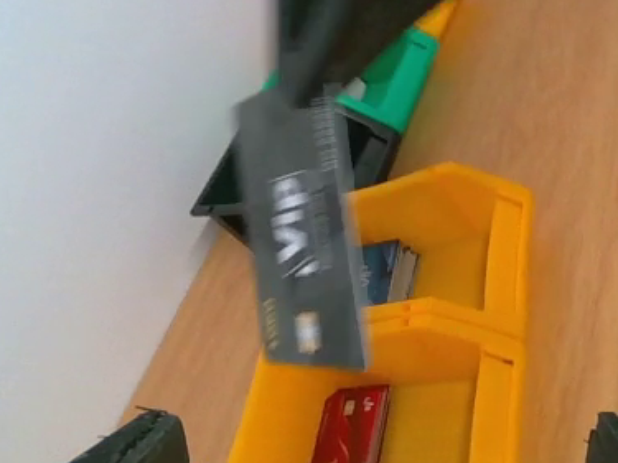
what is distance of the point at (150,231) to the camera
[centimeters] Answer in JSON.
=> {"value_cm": 69.6}
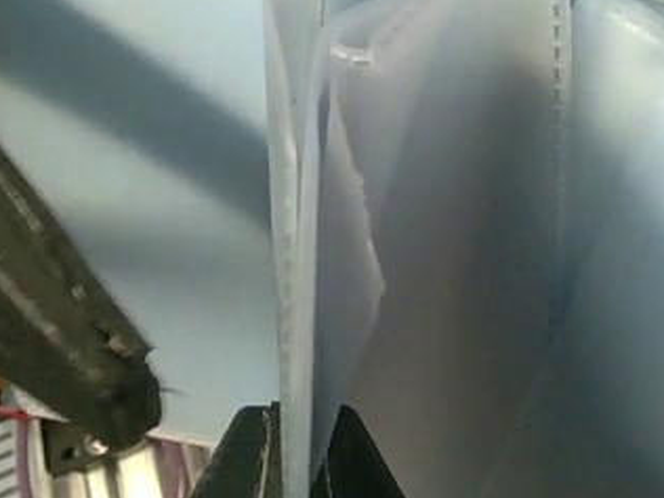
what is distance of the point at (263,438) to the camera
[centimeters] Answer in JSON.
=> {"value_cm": 8.3}
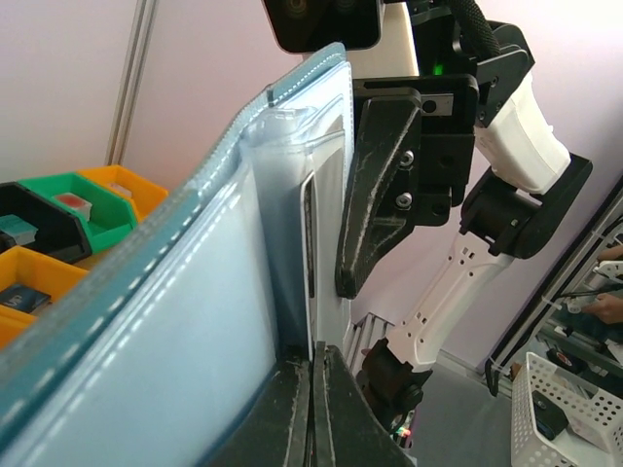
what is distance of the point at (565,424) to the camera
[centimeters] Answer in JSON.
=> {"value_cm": 75.6}
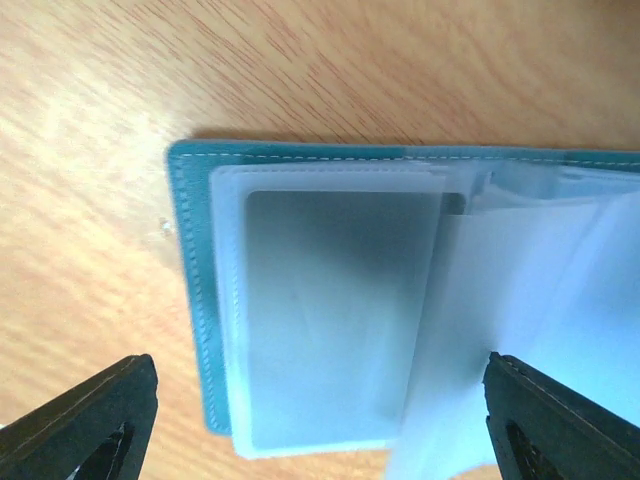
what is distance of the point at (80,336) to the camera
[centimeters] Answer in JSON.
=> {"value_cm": 12.7}
